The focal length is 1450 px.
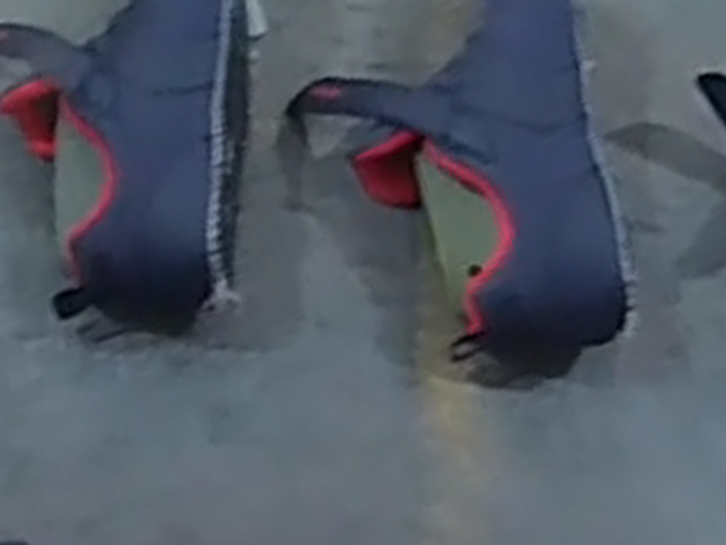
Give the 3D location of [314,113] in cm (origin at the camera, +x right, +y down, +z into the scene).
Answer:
(-2.9, -9.2, 84.5)

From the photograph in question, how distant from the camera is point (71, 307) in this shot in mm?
741

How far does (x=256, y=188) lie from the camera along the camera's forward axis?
0.816 metres

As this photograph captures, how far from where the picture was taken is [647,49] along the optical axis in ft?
3.067

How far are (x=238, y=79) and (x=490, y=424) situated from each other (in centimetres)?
23.6

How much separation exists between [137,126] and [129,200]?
1.60 inches

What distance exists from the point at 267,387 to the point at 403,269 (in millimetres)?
109

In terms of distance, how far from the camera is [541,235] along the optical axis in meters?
0.753

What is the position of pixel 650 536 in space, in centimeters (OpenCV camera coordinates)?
(13.6, 12.8, 74.3)

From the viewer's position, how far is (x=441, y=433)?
75.1 cm

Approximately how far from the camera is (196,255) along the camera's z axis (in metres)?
0.720

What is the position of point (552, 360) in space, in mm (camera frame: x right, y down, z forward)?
(96, 46, 784)

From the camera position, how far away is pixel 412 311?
0.797 metres

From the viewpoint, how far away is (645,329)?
31.94 inches

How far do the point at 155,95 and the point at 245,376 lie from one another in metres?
0.154

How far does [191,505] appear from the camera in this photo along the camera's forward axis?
0.728 m
